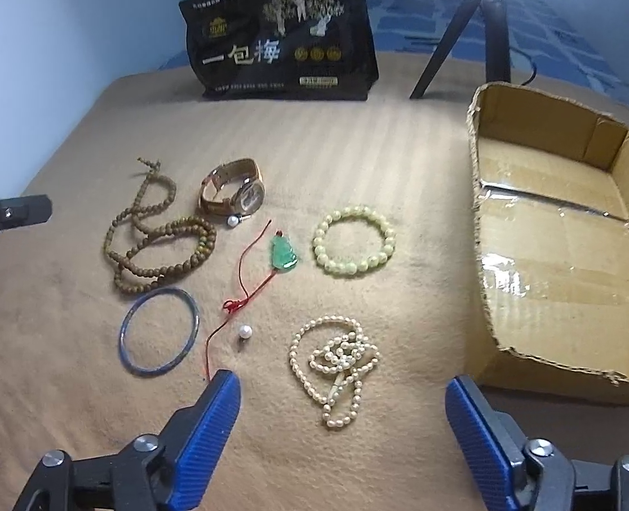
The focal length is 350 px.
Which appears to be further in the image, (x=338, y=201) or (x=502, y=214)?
(x=338, y=201)

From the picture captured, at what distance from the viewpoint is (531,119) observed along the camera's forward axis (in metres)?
0.268

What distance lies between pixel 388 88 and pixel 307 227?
9.54 inches

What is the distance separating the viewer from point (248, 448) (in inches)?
6.93

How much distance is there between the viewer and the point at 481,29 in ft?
1.885

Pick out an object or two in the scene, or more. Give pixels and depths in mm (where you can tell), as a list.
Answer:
- wristwatch (233, 187)
- loose pearl (245, 332): 215 mm
- red cord (235, 305)
- bangle (159, 331)
- black printed bag (280, 38): 356 mm
- pale bead bracelet (354, 241)

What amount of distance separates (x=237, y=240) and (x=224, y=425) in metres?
0.191

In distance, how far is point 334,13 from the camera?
315mm

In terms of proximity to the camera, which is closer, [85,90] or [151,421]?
[151,421]

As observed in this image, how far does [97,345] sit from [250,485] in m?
0.166

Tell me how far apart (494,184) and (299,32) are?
10.86 inches

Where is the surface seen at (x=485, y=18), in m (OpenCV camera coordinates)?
(0.156, -0.232, 0.244)

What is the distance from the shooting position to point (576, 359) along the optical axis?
0.162 meters

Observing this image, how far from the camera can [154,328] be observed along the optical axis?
0.769ft

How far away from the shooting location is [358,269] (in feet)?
0.770

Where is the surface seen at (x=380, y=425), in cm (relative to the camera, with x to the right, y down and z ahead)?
(3.6, 9.4, 17.3)

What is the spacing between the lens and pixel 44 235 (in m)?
0.333

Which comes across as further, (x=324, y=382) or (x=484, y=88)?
(x=484, y=88)
